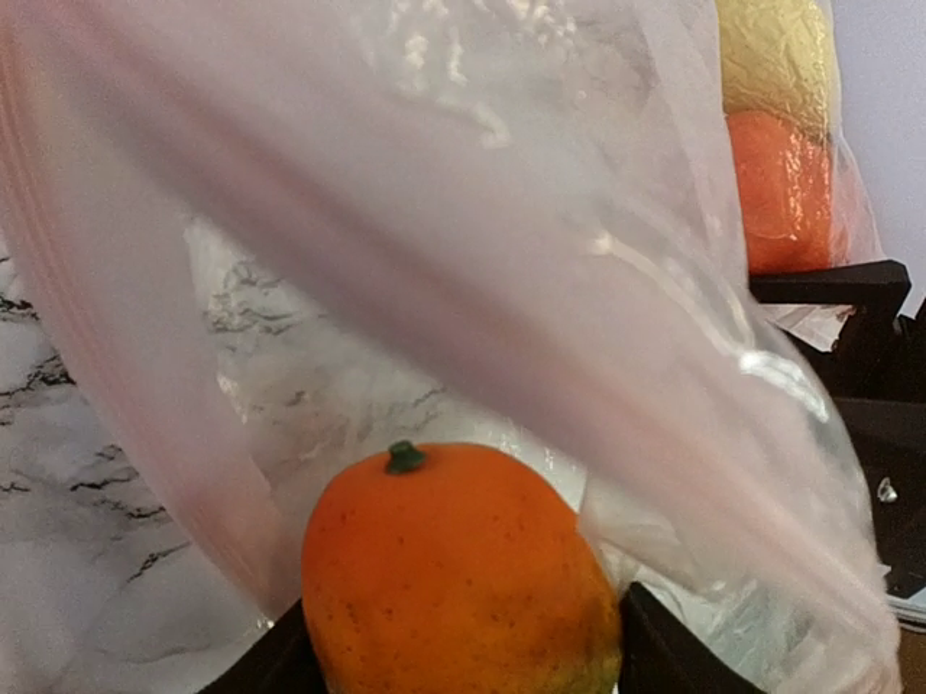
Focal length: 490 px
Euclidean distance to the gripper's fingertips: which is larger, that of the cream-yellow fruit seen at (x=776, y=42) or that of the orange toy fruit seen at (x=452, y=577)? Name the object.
the cream-yellow fruit
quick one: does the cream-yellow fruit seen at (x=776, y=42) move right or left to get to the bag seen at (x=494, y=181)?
left
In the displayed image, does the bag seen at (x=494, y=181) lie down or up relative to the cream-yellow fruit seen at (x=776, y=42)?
down
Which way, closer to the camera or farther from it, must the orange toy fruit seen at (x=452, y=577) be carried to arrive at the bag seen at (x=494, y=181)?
farther
